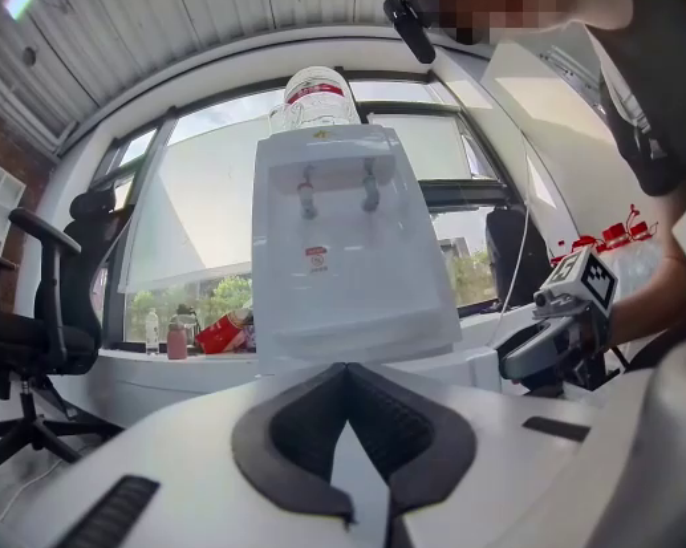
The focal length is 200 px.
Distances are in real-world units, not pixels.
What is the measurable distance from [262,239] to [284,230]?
0.039 m

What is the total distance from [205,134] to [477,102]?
211.5cm

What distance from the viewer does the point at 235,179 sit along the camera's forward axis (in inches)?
42.36

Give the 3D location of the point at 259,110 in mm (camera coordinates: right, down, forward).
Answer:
(-682, -1324, 1275)

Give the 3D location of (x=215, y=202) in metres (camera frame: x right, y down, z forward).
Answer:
(-0.762, -0.425, 1.038)

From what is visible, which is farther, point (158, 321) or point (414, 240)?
point (158, 321)

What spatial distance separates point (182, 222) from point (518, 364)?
149.1 cm

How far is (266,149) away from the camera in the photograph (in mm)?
338

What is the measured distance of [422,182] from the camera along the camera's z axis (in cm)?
98.1

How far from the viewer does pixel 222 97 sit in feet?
4.294

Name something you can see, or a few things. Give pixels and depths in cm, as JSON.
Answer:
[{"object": "dispenser", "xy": [345, 247], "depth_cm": 31.5}]

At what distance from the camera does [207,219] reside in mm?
1010

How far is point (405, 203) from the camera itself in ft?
1.096

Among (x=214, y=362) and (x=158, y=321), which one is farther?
(x=158, y=321)

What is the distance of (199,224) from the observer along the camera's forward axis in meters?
1.002

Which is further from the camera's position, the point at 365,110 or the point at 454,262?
the point at 365,110

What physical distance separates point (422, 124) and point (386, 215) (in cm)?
144.4

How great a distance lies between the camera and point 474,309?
0.821m
